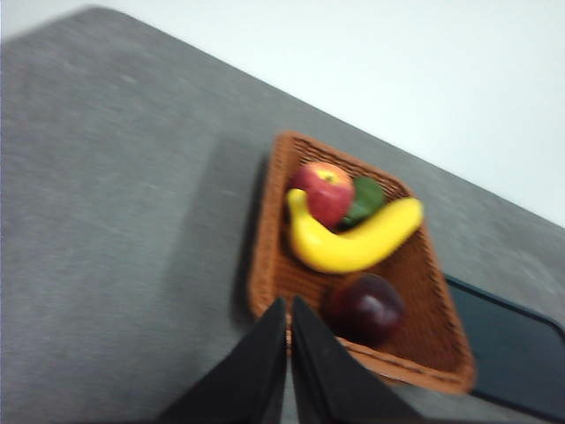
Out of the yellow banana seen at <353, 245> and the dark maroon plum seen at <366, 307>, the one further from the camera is the yellow banana.
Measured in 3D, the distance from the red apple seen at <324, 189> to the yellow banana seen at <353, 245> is 6 cm.
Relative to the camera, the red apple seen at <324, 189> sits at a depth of 39 cm.
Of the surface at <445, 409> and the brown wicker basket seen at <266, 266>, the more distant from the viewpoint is the surface at <445, 409>.
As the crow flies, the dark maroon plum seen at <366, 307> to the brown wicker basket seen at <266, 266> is 9 cm.
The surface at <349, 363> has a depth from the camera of 8 cm.
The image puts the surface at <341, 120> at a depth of 76 cm.
